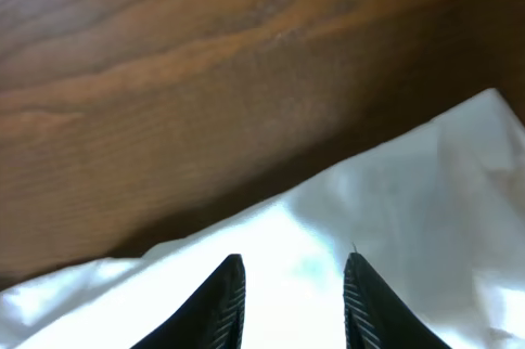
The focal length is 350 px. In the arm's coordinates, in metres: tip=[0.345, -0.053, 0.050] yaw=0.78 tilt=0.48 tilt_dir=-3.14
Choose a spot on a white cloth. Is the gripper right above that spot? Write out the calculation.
White cloth: pixel (448, 204)
Where the gripper would land: (346, 217)
Gap right in the picture ≈ 0.040 m
Gap up in the picture ≈ 0.011 m
Picture right, in the arm's axes = (cos(yaw), sin(yaw)) = (cos(0.78), sin(0.78)) = (0.711, 0.703)
Picture up, in the arm's axes = (-sin(yaw), cos(yaw)) = (-0.703, 0.711)
Move = gap right · picture right + gap up · picture up = 0.040 · (0.711, 0.703) + 0.011 · (-0.703, 0.711) = (0.021, 0.036) m
New position = tip + move = (0.345, -0.053) + (0.021, 0.036) = (0.366, -0.017) m
Distance to move = √(0.021² + 0.036²) = 0.042 m
Lined up (within 0.02 m)? 0.042 ≥ 0.02, so no
